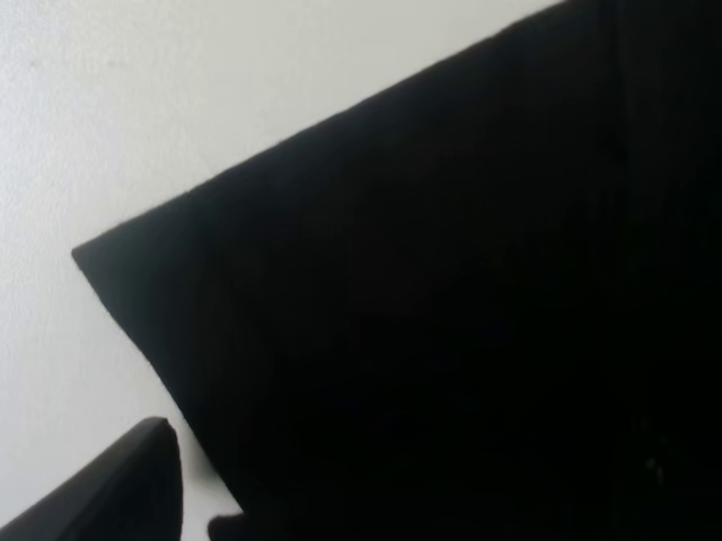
depth to the spot at x=237, y=162 (m) = 0.12
the spot at x=590, y=197 → the spot at x=662, y=83 length (m) = 0.02
camera-to-spot at x=114, y=125 distance (m) = 0.12
lens-to-spot at x=662, y=83 distance (m) = 0.12
the spot at x=114, y=125–the spot at x=100, y=355 distance (m) = 0.04
